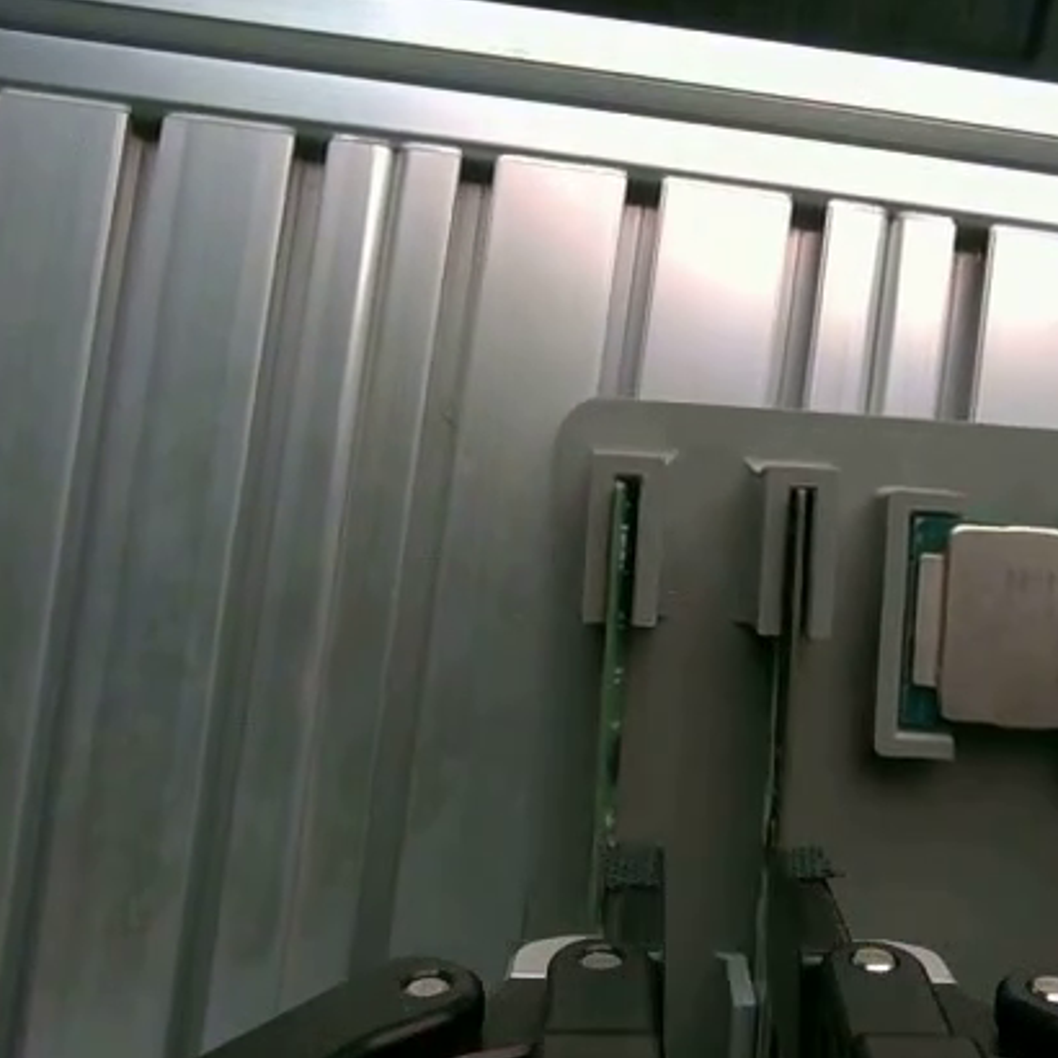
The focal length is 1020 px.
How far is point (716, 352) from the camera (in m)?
0.240
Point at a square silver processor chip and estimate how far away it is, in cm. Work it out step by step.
Pixel: (1025, 664)
Endpoints: (1024, 726), (1033, 530)
Size in pixels = sqrt((1033 - 1024)^2 + (726 - 530)^2) = 196 px
Real size: about 4.2 cm
Distance = focal length * real size / size in pixels = 1020 * 4.2 / 196 = 21.9 cm
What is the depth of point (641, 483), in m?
0.210
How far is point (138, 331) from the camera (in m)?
0.236
